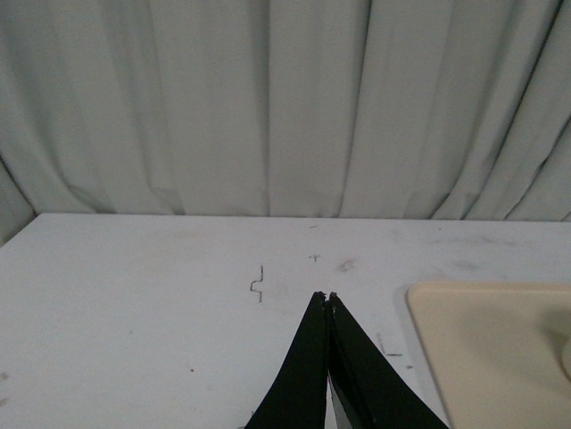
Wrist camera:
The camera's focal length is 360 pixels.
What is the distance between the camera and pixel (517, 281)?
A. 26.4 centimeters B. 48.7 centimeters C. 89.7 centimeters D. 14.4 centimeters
B
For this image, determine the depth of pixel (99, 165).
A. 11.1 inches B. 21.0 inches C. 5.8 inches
B
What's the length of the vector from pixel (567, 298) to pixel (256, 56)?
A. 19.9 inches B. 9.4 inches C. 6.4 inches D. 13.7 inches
A
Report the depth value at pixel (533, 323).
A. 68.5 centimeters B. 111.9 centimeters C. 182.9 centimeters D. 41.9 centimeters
D
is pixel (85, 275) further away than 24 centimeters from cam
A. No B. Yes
B
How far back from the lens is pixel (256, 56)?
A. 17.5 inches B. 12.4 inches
A
